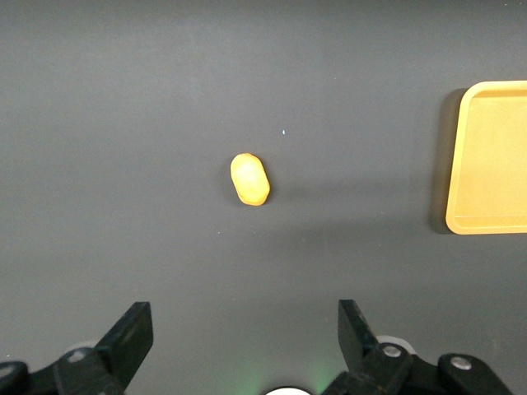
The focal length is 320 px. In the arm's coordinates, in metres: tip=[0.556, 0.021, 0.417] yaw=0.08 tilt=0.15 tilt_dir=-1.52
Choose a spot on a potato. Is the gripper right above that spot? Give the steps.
Potato: pixel (249, 179)
Where the gripper would land: (260, 185)
Gap right in the picture ≈ -0.018 m
Gap up in the picture ≈ 0.009 m
Picture right, in the arm's axes = (cos(yaw), sin(yaw)) = (cos(0.08), sin(0.08)) = (0.997, 0.080)
Picture up, in the arm's axes = (-sin(yaw), cos(yaw)) = (-0.080, 0.997)
Move = gap right × picture right + gap up × picture up = -0.018 × (0.997, 0.080) + 0.009 × (-0.080, 0.997) = (-0.019, 0.008) m
New position = tip + move = (0.556, 0.021) + (-0.019, 0.008) = (0.537, 0.029) m
Distance to move = √((-0.019)² + 0.008²) = 0.021 m
Lined up (within 0.02 m)? 0.021 ≥ 0.02, so no
